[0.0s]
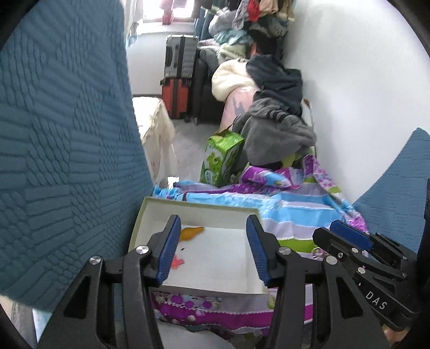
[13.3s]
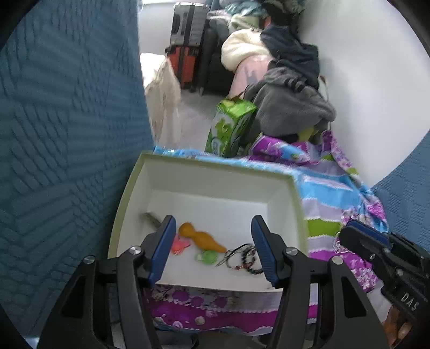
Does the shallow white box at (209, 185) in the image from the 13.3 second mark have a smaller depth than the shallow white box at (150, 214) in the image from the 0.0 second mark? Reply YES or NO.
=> YES
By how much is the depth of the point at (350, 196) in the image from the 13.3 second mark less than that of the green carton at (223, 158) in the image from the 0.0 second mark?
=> 37.8 centimeters
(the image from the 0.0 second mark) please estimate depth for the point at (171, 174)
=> 88.6 centimeters
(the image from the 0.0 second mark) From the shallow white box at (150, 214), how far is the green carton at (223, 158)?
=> 49.8 centimeters
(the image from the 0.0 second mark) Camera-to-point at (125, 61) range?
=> 19.4 centimeters
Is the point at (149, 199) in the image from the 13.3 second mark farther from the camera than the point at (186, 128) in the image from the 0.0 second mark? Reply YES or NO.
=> NO
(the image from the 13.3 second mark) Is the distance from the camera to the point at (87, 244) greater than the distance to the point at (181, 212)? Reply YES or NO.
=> NO
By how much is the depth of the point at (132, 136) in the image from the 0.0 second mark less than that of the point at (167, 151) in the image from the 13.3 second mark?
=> 8.7 centimeters
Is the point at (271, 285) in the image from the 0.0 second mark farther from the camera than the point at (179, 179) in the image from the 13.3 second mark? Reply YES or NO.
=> NO
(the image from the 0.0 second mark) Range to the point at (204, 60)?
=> 110.4 centimeters
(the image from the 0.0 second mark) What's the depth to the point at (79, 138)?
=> 13.6 centimeters
